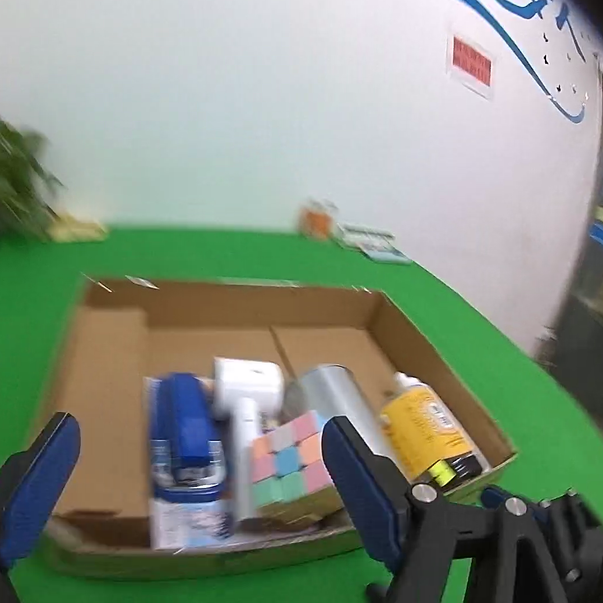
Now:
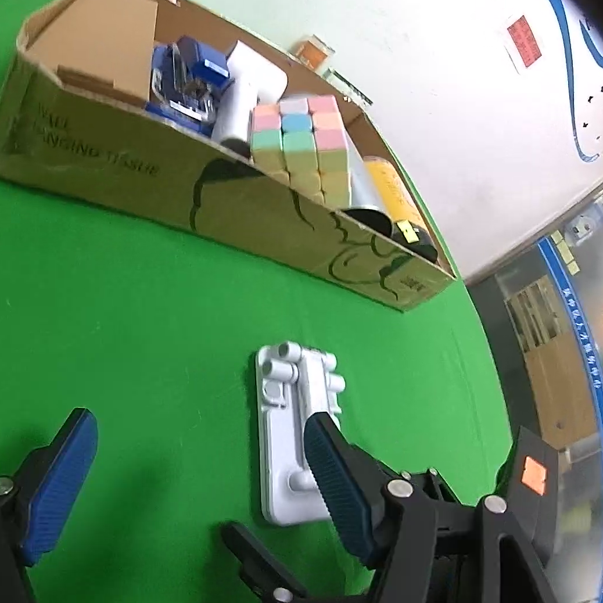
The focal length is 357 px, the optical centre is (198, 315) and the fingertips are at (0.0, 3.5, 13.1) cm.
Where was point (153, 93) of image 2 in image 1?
[159, 483]
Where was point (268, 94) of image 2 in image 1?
[268, 398]
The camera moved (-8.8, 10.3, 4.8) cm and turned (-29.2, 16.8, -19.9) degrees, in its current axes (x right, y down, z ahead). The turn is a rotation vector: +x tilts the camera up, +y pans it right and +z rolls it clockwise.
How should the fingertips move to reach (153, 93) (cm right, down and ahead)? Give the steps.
In image 1: (159, 483)
Lens distortion: too large to triangulate
Estimated depth ≈ 21.0 cm
Right of the camera ≈ -3.1 cm
Down from the camera ≈ -15.2 cm
From the fingertips = (right, down, depth) − fingertips = (-3.1, -15.2, 21.0) − (0.0, 3.5, 13.1) = (-3.1, -18.7, 7.9) cm
If I closed now, would that point be between the fingertips? no
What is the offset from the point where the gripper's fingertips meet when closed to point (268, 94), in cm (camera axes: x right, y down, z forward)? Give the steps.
In image 1: (268, 398)
Lens distortion: too large to triangulate
Estimated depth ≈ 25.9 cm
Right of the camera ≈ 6.0 cm
Down from the camera ≈ -18.9 cm
From the fingertips = (right, down, depth) − fingertips = (6.0, -18.9, 25.9) − (0.0, 3.5, 13.1) = (6.0, -22.4, 12.8) cm
If I closed now, would that point be between the fingertips? no
